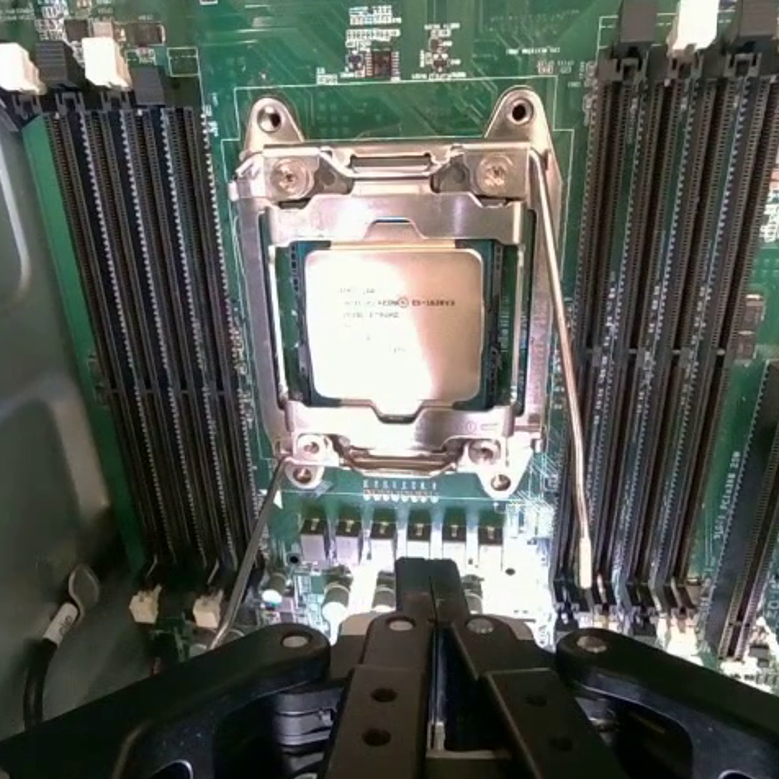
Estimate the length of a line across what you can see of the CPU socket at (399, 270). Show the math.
True size: about 8.5 cm
Edges: (394, 141), (407, 475)
Size in the image = sqrt((407 - 394)^2 + (475 - 141)^2) = 334 px
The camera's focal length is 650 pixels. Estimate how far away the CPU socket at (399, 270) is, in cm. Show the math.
Depth = focal length * true size / size in the image = 650 * 8.5 / 334 = 16.5 cm
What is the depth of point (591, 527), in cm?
18.0
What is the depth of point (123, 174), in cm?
15.5
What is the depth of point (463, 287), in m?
0.152
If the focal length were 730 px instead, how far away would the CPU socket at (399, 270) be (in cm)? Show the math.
Depth = focal length * true size / size in the image = 730 * 8.5 / 334 = 18.6 cm
